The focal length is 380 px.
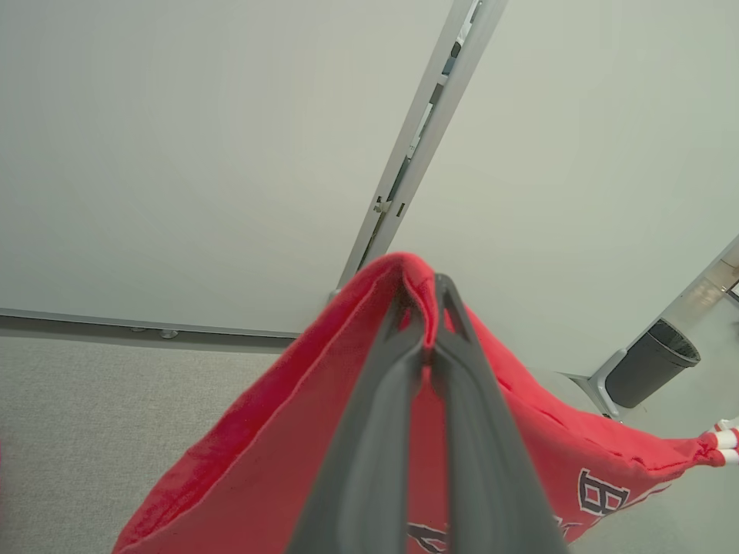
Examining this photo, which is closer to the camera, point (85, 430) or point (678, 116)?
point (85, 430)

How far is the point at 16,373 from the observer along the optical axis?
1.388 ft

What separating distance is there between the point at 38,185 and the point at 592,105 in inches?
40.50

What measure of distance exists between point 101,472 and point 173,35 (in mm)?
559

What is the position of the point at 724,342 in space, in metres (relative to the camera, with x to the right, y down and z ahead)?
(2.730, 0.511, 2.562)

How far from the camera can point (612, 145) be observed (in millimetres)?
789

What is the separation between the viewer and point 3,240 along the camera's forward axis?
0.69 meters

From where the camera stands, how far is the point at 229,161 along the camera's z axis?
2.240ft

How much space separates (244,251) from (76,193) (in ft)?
0.93

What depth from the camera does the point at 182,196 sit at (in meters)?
0.71

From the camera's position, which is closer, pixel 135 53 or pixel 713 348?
pixel 135 53

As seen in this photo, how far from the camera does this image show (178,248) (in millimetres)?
769

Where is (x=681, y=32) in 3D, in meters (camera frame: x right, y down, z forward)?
(0.627, -0.496, 0.657)

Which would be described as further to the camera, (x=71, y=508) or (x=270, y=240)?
(x=270, y=240)

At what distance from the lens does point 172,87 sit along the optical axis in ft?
1.95

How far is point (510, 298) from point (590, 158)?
42.1 cm

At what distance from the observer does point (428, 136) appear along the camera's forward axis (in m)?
0.72
